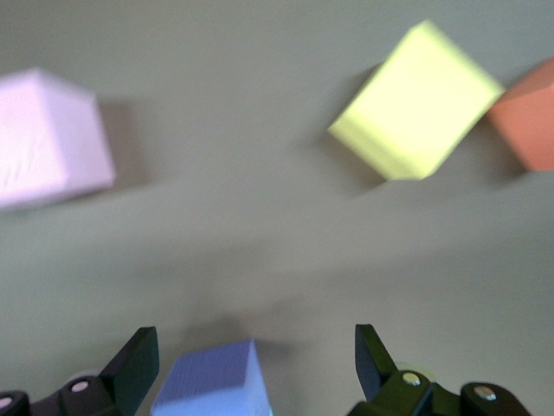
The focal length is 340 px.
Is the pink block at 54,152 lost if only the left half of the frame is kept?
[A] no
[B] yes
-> A
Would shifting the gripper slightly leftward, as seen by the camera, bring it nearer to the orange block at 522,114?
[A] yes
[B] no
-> B
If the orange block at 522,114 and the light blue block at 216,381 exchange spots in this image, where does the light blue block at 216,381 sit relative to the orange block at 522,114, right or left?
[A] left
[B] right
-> B
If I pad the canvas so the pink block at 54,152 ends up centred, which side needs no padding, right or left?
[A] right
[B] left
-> A
